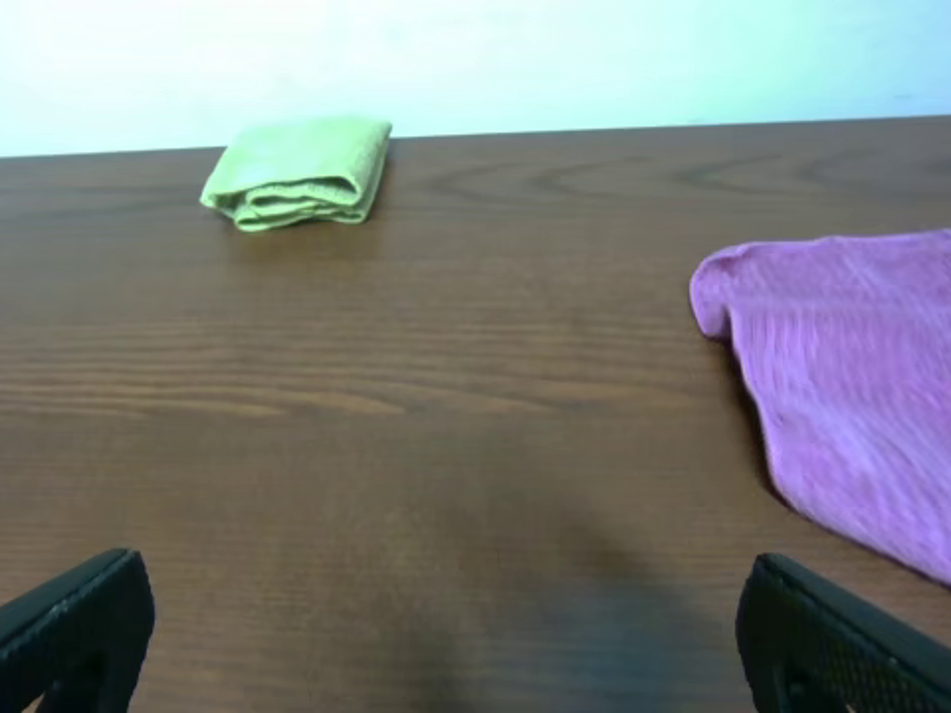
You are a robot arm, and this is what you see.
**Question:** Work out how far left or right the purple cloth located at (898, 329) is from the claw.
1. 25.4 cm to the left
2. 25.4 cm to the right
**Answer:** 2

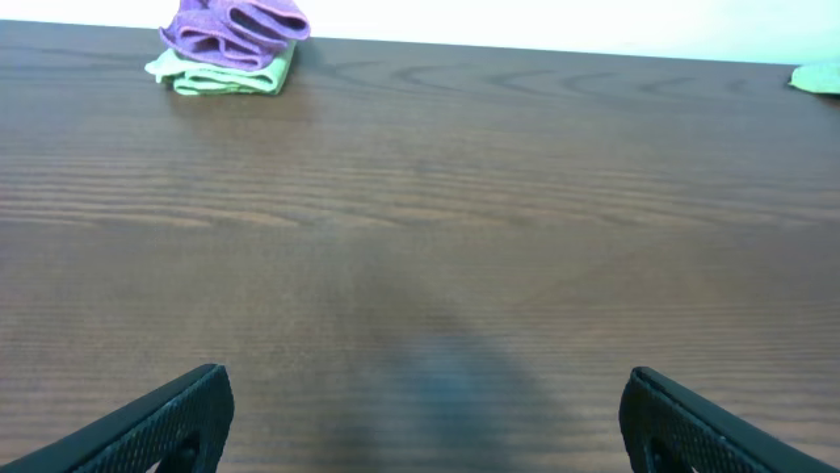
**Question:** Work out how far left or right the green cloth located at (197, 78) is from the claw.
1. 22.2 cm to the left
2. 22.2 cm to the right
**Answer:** 1

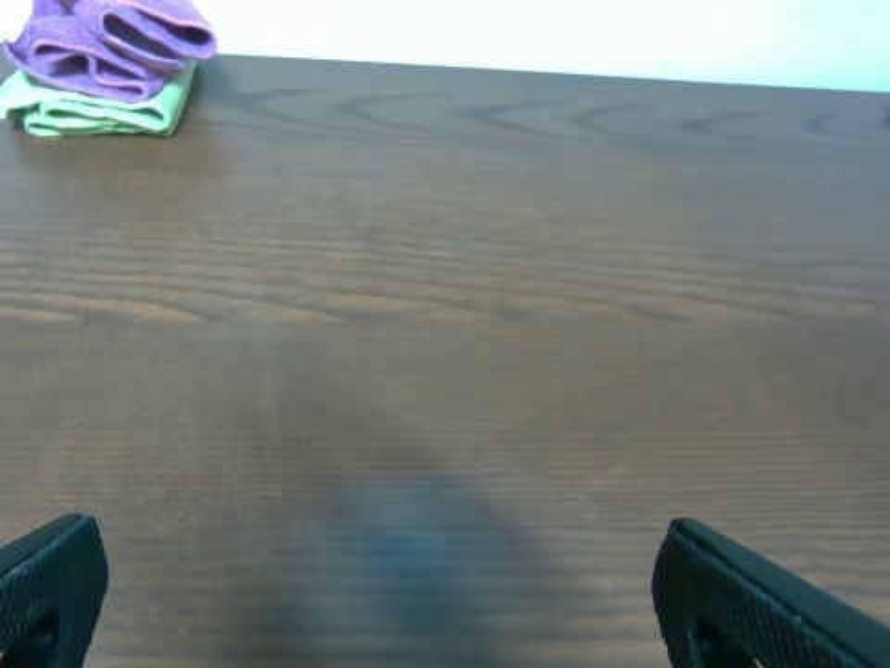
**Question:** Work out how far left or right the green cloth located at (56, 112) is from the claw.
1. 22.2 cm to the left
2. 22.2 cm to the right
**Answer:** 1

